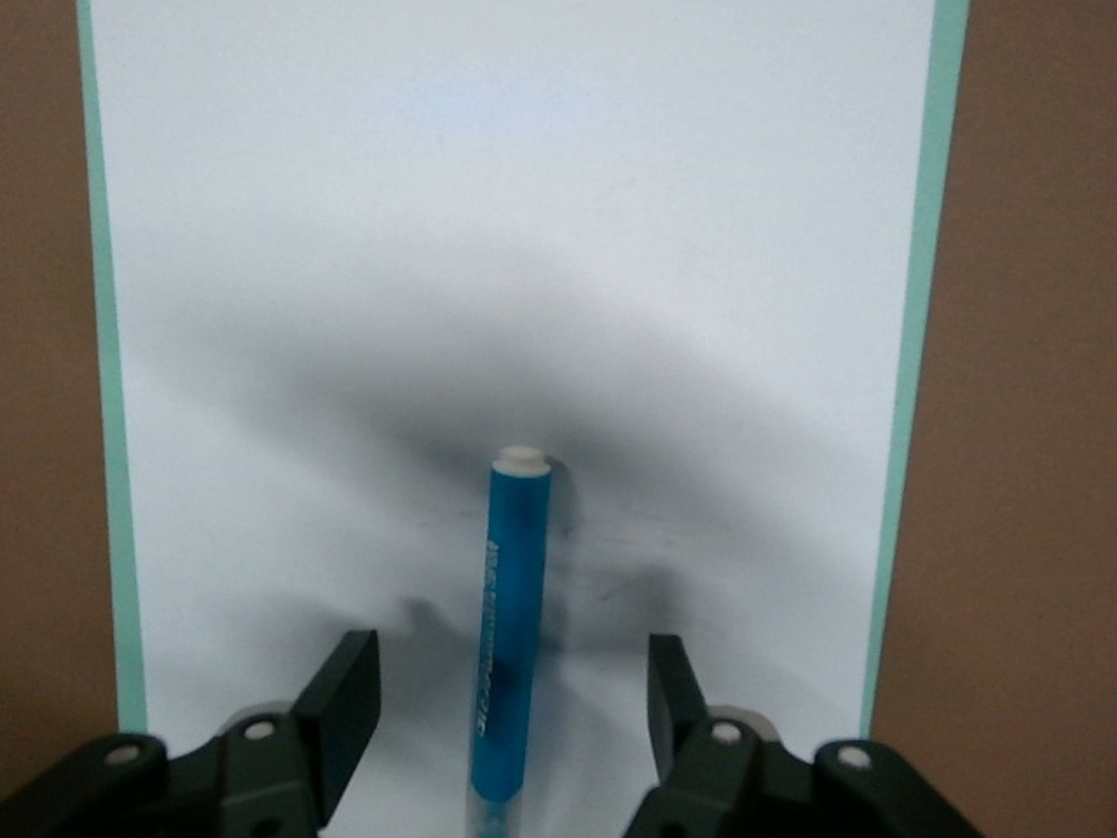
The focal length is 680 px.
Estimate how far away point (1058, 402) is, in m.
0.186
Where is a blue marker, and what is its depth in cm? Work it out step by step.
Pixel: (517, 480)
Endpoints: (480, 640), (536, 644)
Size in pixels = sqrt((536 - 480)^2 + (644 - 640)^2) = 56 px
Actual size ≈ 1.5 cm
Depth = focal length * actual size / size in pixels = 680 * 1.5 / 56 = 18.2 cm
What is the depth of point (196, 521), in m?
0.188
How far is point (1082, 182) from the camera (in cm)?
17.7
